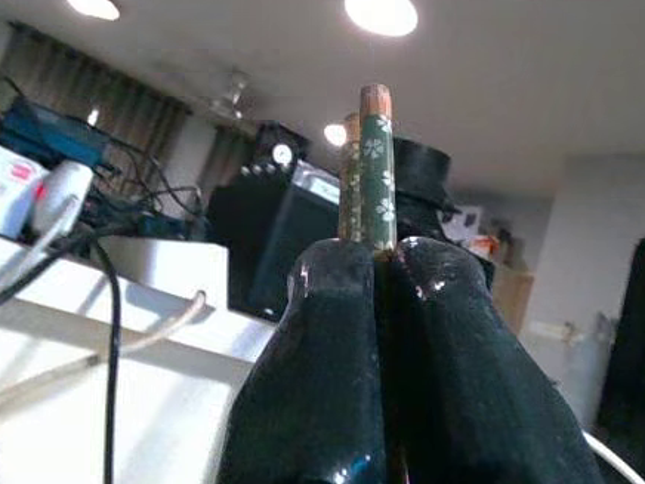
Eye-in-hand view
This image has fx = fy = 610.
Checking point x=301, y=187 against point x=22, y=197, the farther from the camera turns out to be point x=301, y=187.
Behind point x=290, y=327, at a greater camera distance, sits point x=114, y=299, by 35.3 cm.
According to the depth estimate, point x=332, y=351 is 6.3 cm from the camera.
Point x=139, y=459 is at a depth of 51.5 cm.
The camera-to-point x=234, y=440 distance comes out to 6.3 cm.
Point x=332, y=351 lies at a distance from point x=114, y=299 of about 39.0 cm.
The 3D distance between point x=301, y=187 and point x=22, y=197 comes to 28.9 cm.
